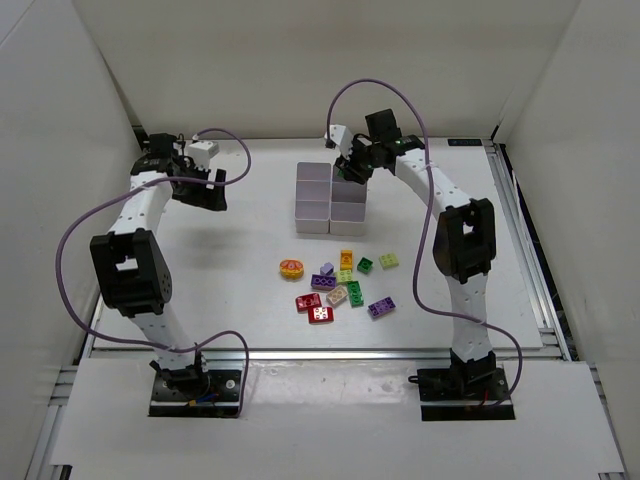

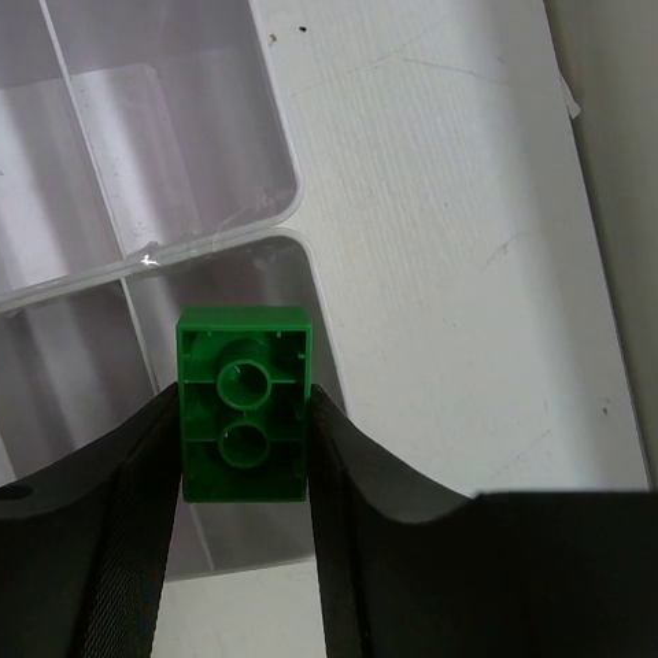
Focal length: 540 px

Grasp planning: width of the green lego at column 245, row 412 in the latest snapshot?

3.0 centimetres wide.

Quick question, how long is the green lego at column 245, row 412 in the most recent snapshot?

Around 4.8 centimetres long.

